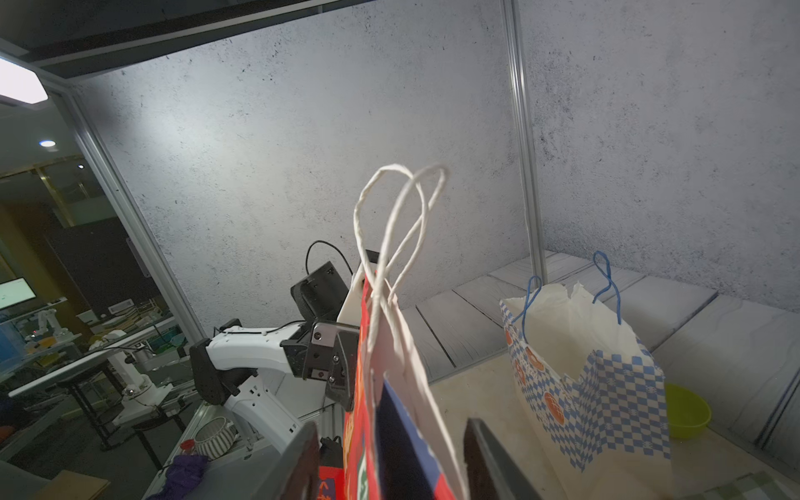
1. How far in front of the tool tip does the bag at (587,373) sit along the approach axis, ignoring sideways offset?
23.2 cm
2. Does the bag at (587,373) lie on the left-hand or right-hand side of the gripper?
right
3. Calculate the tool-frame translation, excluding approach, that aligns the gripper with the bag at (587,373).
right 27.1 cm, then down 21.7 cm
